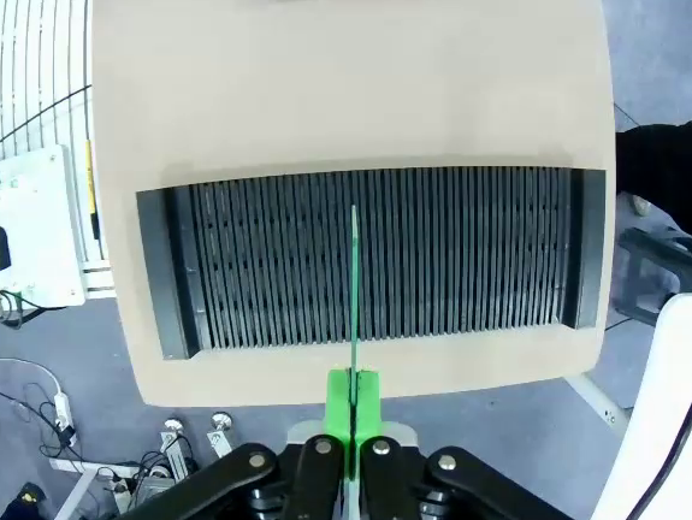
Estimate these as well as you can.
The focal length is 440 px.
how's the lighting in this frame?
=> It's bright and fairly even, with some white areas at the edges blown out.
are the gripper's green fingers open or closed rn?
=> Closed on a thin sheet
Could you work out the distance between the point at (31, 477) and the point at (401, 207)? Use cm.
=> Approx. 229.2 cm.
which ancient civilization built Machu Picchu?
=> The Inca
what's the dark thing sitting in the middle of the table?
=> It's a black rack with a row of narrow parallel slots.
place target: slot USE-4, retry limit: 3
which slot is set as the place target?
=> The place target is slot USE-4.
